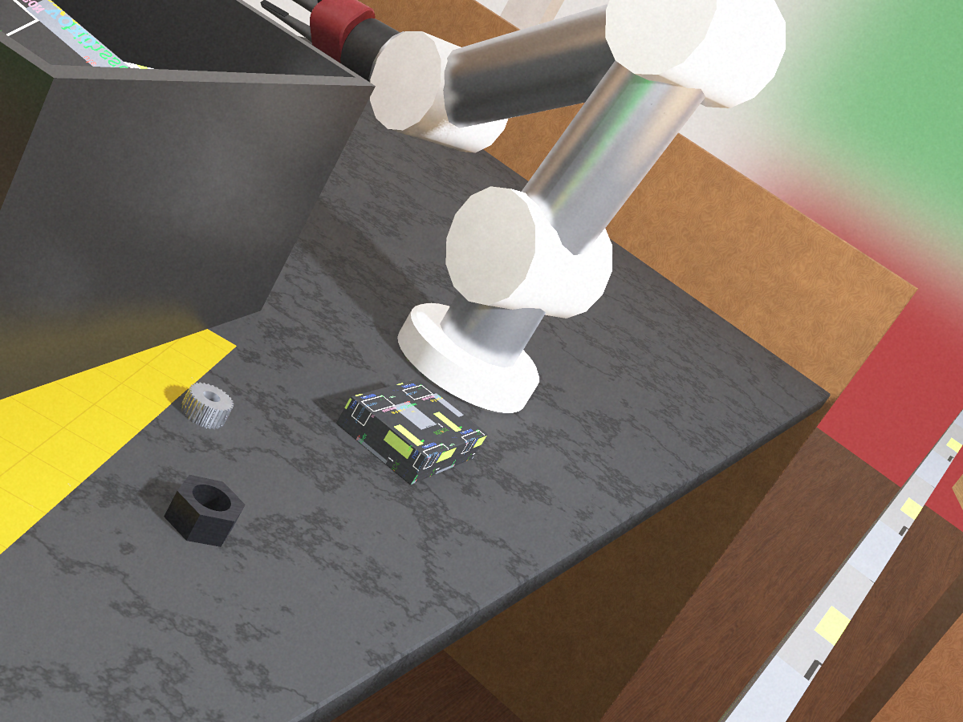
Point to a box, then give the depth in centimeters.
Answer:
(411,429), 91.5 centimeters

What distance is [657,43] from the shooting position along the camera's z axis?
95.3 cm

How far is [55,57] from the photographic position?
742 mm

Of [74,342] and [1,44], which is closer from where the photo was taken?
[1,44]

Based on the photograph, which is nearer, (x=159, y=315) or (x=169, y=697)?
(x=169, y=697)

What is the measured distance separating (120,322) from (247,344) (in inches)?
6.52

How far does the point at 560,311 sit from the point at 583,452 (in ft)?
0.45

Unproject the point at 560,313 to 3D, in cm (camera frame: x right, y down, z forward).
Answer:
(7.4, -4.5, 111.5)

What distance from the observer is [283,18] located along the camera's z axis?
1394 millimetres

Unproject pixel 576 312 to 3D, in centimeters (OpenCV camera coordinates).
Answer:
(9.0, -4.6, 112.1)

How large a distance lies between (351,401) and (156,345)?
15.1 centimetres

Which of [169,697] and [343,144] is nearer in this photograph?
[169,697]

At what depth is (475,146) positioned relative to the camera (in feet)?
4.32

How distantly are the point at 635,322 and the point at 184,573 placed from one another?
1.03 m

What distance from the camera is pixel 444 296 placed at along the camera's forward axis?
1.31 m

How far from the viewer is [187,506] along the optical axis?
2.289 ft

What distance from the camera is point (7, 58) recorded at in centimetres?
58.8

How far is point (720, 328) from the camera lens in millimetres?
1844
